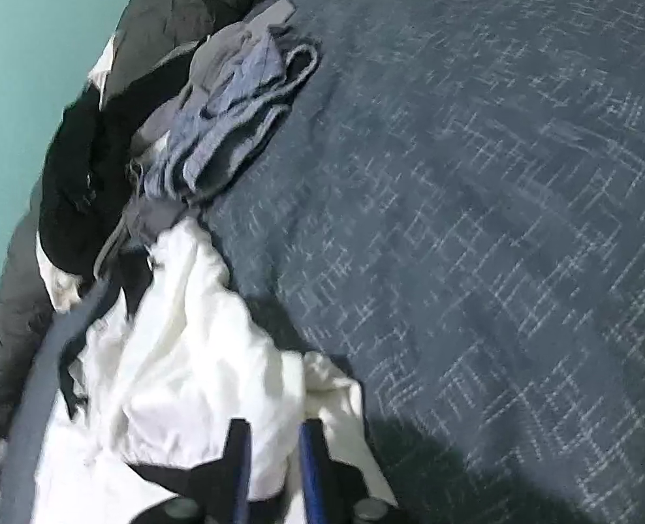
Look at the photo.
**If I'm looking through this camera, how far away is point 241,357?**
Looks like 18.4 cm.

**What distance is point 527,70 from the camera at?**
15.5 cm.

**Which is closer: point 206,218, point 264,406?**
I'd say point 264,406.

